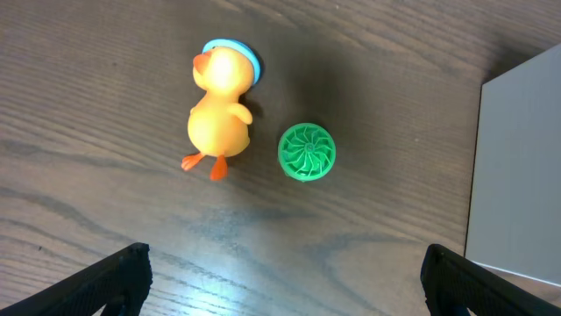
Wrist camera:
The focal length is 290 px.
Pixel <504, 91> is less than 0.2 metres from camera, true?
no
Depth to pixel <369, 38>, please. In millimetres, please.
305 millimetres
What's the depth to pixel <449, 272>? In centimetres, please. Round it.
8 centimetres
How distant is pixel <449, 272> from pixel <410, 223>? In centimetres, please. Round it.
21 centimetres
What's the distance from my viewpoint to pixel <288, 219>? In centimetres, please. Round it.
27 centimetres
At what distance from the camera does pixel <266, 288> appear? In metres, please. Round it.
0.25 metres
